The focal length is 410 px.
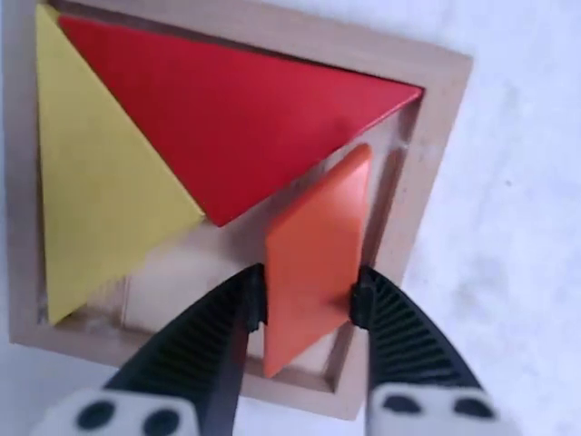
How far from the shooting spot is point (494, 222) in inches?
5.42

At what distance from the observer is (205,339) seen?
97mm

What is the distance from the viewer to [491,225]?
13.8cm

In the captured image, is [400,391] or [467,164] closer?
[400,391]

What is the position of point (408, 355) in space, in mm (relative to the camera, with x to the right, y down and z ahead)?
(27, 31, 90)

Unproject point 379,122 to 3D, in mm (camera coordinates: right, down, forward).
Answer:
(28, -27, 123)

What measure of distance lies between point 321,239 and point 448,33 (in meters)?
0.071

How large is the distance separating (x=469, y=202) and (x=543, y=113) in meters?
0.034

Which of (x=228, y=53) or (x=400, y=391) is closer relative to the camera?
(x=400, y=391)

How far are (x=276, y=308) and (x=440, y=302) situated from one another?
6.3cm

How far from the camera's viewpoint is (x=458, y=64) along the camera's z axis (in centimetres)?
11.8

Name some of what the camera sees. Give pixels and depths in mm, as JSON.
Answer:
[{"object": "large yellow triangle", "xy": [90, 201], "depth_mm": 138}, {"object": "large red triangle", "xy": [236, 118], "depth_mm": 125}, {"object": "square wooden tray", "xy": [436, 144], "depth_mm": 126}, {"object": "orange parallelogram", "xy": [312, 264], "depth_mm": 119}]

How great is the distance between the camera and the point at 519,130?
12.8 cm

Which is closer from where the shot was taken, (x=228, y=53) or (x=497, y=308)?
(x=228, y=53)

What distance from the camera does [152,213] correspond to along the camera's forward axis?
137mm

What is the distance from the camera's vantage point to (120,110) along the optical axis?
0.414 ft

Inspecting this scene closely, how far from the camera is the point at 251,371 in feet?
0.513
